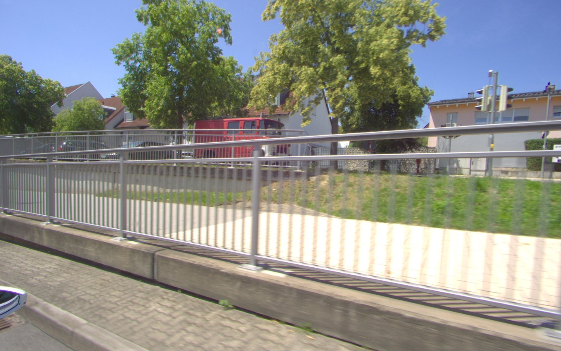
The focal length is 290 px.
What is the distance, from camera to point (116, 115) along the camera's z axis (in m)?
49.5

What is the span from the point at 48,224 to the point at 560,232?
890cm

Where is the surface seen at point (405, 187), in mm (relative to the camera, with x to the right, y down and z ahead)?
(3378, 182, 7739)

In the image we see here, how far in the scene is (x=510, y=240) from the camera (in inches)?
172

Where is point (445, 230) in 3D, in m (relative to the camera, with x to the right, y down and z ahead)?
(2.95, 0.86, 5.15)

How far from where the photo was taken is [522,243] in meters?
4.17

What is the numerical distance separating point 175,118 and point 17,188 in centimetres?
893

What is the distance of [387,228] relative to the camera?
527cm

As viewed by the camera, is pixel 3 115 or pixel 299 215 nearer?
pixel 299 215

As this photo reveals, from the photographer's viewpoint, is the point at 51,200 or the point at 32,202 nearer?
the point at 51,200

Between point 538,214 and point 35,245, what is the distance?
9844 millimetres

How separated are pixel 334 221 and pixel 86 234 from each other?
14.6 feet

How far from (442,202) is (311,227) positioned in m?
3.45

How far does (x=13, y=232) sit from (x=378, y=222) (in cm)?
756

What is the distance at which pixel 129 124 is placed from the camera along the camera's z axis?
157ft

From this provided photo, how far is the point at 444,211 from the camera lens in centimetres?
595

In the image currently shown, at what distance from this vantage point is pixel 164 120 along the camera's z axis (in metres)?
14.2

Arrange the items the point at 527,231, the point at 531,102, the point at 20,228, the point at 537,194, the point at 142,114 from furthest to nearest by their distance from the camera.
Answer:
the point at 531,102 > the point at 142,114 > the point at 537,194 > the point at 20,228 > the point at 527,231

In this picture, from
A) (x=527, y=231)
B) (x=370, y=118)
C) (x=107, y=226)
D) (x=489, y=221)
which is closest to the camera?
(x=107, y=226)

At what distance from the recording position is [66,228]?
16.7 feet

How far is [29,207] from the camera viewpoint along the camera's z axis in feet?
20.0

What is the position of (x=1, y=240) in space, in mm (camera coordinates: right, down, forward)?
(-6254, 1288, 6424)

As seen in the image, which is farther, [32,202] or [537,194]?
[537,194]
